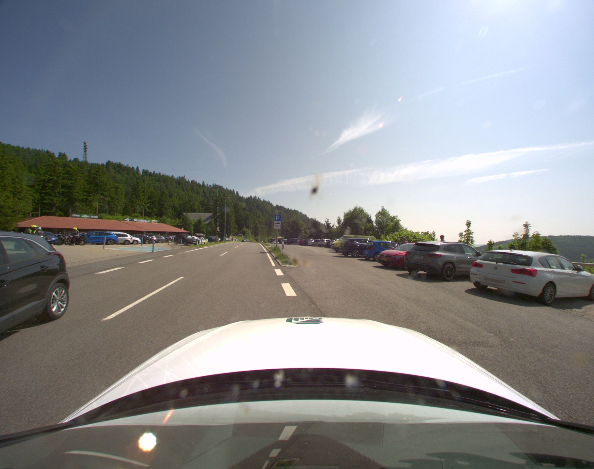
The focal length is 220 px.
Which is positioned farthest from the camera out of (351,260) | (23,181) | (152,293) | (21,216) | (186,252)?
(23,181)

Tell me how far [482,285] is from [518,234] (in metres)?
11.1

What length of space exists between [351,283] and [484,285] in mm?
4553

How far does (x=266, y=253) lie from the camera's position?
62.9ft

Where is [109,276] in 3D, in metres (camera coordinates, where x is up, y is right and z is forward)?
(-1.57, -6.95, 8.08)

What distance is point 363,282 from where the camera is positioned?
756 centimetres

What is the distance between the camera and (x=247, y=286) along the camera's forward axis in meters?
6.73

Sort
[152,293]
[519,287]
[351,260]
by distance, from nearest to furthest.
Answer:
1. [152,293]
2. [519,287]
3. [351,260]

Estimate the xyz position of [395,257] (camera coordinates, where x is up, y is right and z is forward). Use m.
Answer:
(-1.24, 4.99, 11.72)

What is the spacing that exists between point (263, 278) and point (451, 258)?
7469mm

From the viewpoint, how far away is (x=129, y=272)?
892 centimetres

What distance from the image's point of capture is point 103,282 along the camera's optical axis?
285 inches

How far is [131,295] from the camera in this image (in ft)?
18.3

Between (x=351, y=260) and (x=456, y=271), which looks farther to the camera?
(x=351, y=260)

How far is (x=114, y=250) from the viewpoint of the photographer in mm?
18193

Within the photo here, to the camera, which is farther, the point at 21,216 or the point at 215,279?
the point at 21,216

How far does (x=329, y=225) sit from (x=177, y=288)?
59608 mm

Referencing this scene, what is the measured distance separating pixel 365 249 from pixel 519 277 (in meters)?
10.1

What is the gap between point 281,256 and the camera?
13833mm

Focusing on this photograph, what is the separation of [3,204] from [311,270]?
2847 inches

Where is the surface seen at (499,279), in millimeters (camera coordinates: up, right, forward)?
(-1334, 5821, 6522)

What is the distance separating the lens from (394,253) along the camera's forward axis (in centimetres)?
1176

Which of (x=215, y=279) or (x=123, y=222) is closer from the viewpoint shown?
(x=215, y=279)
